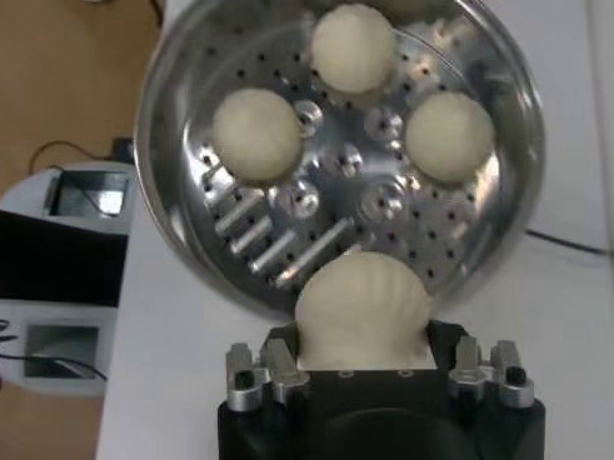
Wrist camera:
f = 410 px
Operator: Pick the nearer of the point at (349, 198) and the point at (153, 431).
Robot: The point at (349, 198)
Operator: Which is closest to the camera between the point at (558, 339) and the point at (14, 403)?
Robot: The point at (558, 339)
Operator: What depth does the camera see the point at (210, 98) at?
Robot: 380 millimetres
